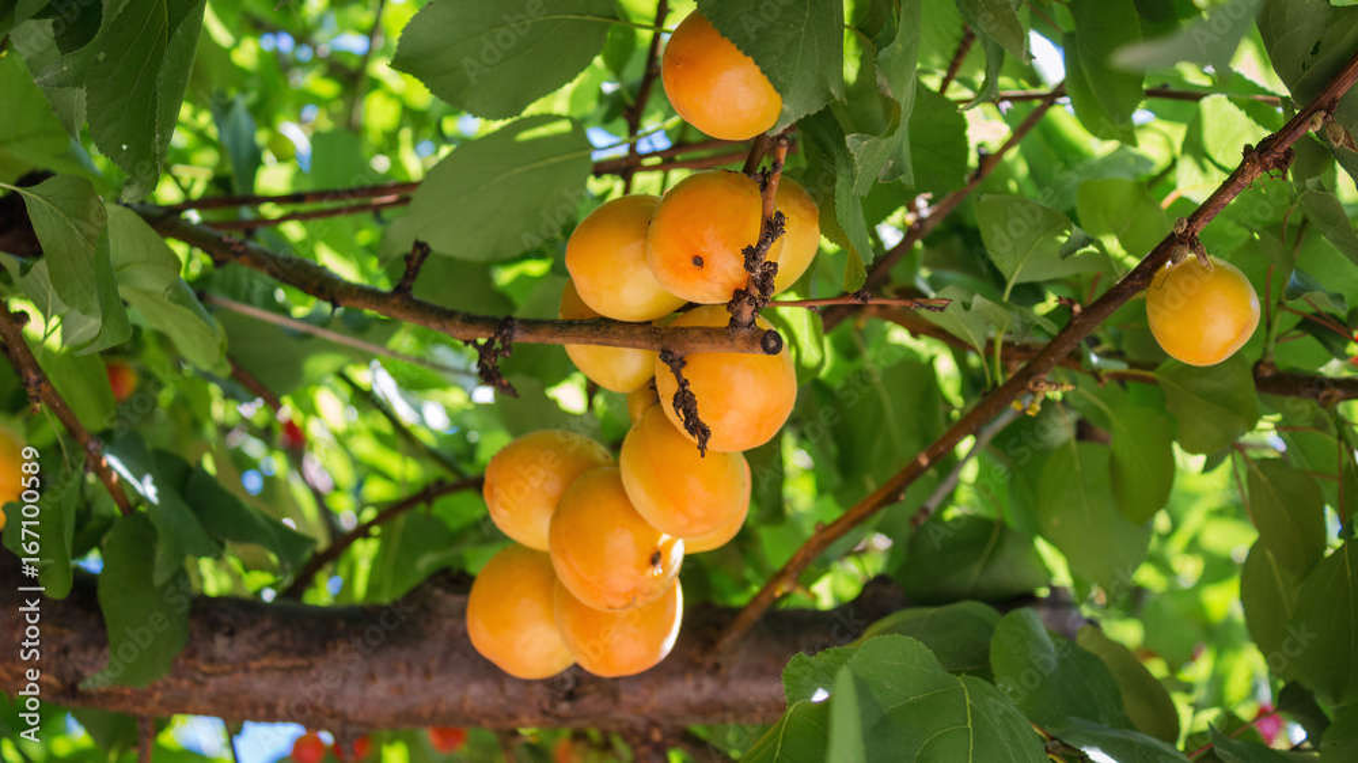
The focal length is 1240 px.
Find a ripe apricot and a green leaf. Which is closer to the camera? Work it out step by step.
Ripe apricot: pixel (732, 388), depth ≈ 32.3 cm
Green leaf: pixel (504, 190), depth ≈ 42.2 cm
Depths: 32.3 < 42.2
Closer to the camera: ripe apricot
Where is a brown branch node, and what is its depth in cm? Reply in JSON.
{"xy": [686, 401], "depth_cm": 30.8}
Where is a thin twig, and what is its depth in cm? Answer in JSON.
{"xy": [452, 319], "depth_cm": 35.5}
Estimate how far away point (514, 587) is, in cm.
40.8
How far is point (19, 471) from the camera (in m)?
0.442
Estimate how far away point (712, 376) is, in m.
0.324
